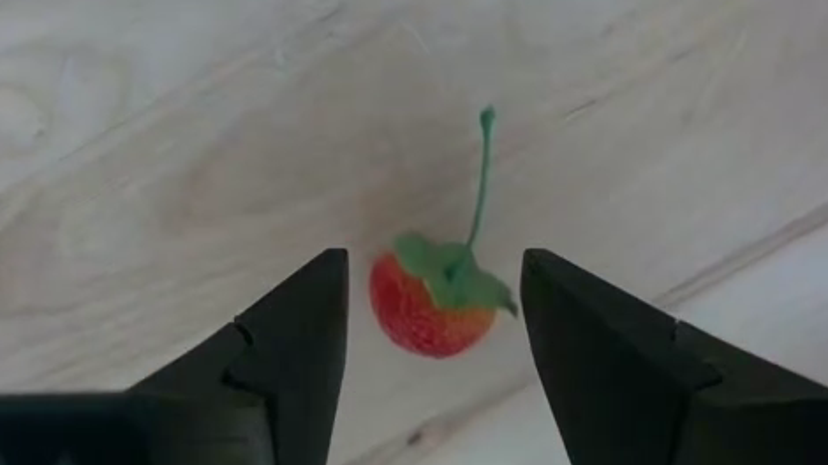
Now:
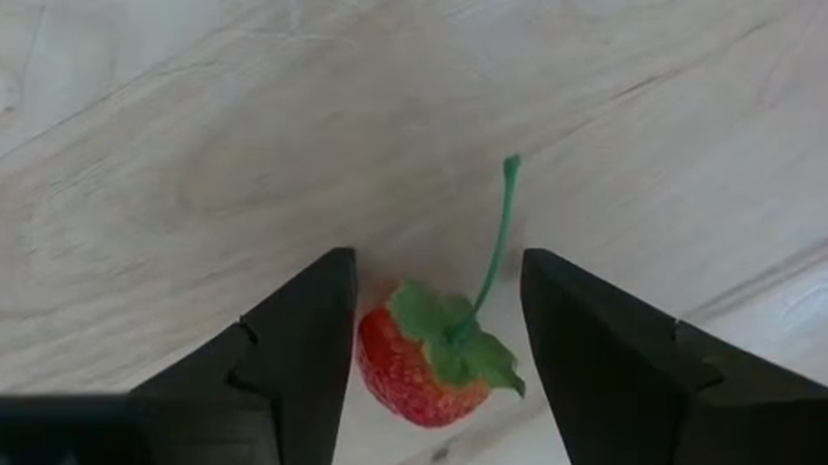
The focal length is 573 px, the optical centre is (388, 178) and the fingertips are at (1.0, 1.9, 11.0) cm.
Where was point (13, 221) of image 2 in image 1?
[42, 229]
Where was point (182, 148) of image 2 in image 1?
[186, 165]
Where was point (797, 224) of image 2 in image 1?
[736, 224]
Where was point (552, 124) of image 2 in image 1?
[509, 139]
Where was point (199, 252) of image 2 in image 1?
[202, 255]
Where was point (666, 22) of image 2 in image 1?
[603, 51]
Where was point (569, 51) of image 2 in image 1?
[520, 78]
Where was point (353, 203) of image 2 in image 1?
[338, 209]
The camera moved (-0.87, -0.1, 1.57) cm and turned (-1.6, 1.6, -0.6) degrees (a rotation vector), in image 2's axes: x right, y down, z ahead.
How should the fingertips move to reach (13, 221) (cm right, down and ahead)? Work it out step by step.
Same point in image 1: (42, 229)
Lens distortion: small
Corrected for the turn = (42, 229) rotated by (1.6, -1.6, 0.6) degrees = (20, 210)
Disparity in y = 210 - 221 = -11 px
Pixels from centre = 210 - 178 = 32 px
Depth = (focal length × move down - pixels from centre × move ahead) / disparity = (573 × (-0.1) - 32 × 1.57) / (-11) = (-57.3 - 50.24) / (-11) = -107.54 / (-11) = 9.8 cm
Right of the camera = (x - centre x) × depth / focal length = (13 - 388) × 9.8 / 573 = -6.4 cm
Down from the camera = (y - centre y) × depth / focal length = (221 - 178) × 9.8 / 573 = 0.7 cm
Offset = (right, down, depth) - fingertips = (-6.4, 0.7, 9.8) - (1.0, 1.9, 11.0) = (-7.4, -1.2, -1.2) cm
If I closed now, would that point be between the fingertips? no
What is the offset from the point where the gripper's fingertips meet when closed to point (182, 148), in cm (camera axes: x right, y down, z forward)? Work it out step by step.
Same point in image 1: (186, 165)
Lens distortion: small
Corrected for the turn = (186, 165) rotated by (1.6, -1.6, 0.6) degrees = (168, 147)
Disparity in x = 168 - 182 = -14 px
Pixels from centre = 168 - 388 = -220 px
Depth = (focal length × move right - pixels from centre × move ahead) / disparity = (573 × (-0.87) - (-220) × 1.57) / (-14) = (-498.51 - (-345.4)) / (-14) = -153.11 / (-14) = 10.9 cm
Right of the camera = (x - centre x) × depth / focal length = (182 - 388) × 10.9 / 573 = -3.9 cm
Down from the camera = (y - centre y) × depth / focal length = (148 - 178) × 10.9 / 573 = -0.6 cm
Offset = (right, down, depth) - fingertips = (-3.9, -0.6, 10.9) - (1.0, 1.9, 11.0) = (-4.9, -2.5, -0.1) cm
If I closed now, would that point be between the fingertips? no
